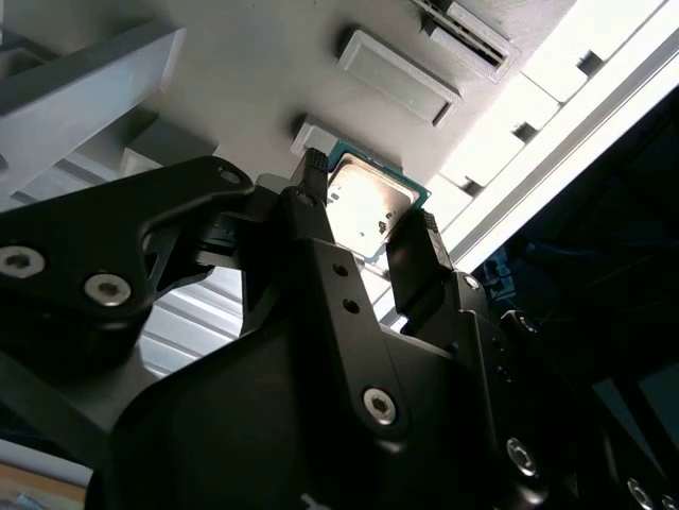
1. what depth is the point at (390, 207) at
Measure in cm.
15.1
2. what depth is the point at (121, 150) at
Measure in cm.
23.1
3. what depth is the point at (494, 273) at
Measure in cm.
129.8
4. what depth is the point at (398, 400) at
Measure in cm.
7.0
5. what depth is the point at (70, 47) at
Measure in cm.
19.8
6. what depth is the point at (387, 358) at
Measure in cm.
7.7
